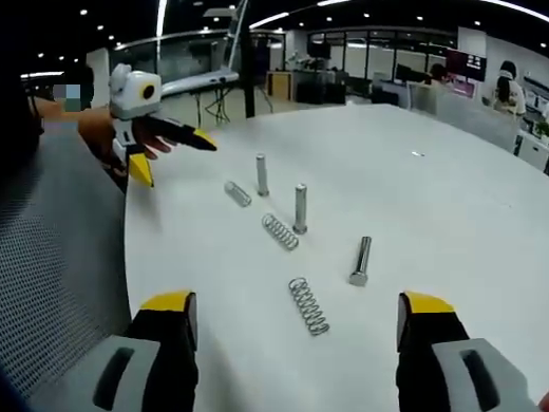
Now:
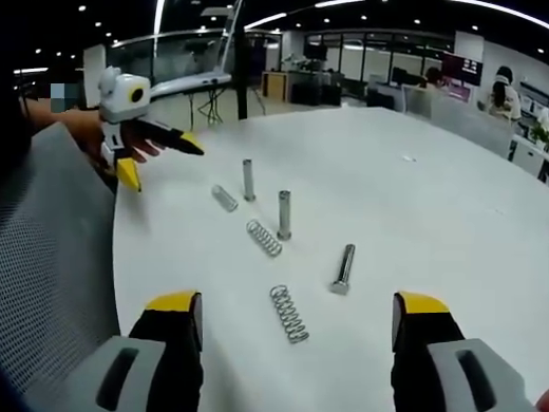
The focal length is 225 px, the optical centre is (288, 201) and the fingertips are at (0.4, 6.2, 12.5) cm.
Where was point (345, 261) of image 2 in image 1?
[362, 253]
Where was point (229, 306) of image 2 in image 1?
[246, 300]
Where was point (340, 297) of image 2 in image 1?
[358, 288]
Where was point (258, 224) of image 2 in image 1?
[273, 218]
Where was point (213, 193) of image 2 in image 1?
[226, 189]
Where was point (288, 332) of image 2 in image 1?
[309, 324]
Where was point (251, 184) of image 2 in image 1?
[265, 180]
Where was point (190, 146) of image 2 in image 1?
[203, 142]
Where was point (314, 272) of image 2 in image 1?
[331, 264]
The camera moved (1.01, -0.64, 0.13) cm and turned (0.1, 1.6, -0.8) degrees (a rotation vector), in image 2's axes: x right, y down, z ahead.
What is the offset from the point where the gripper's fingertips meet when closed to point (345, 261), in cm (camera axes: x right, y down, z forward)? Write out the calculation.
In image 1: (362, 253)
Lens distortion: small
Corrected for the turn = (362, 253) rotated by (-0.1, -1.6, 0.8) degrees = (354, 254)
Disparity in x = 354 - 345 = 9 px, too small to triangulate
Depth ~ 21.2 cm
Right of the camera ~ 5.6 cm
Down from the camera ~ 6.0 cm
Offset = (right, down, depth) - fingertips = (5.6, 6.0, 21.2) - (0.4, 6.2, 12.5) = (5.2, -0.2, 8.7) cm
Is that point where the fingertips would close? no
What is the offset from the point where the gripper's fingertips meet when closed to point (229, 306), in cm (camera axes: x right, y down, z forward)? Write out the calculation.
In image 1: (246, 300)
Lens distortion: too large to triangulate
Depth ~ 17.6 cm
Right of the camera ~ -5.2 cm
Down from the camera ~ 9.3 cm
Offset = (right, down, depth) - fingertips = (-5.2, 9.3, 17.6) - (0.4, 6.2, 12.5) = (-5.6, 3.1, 5.1) cm
Is that point where the fingertips would close? no
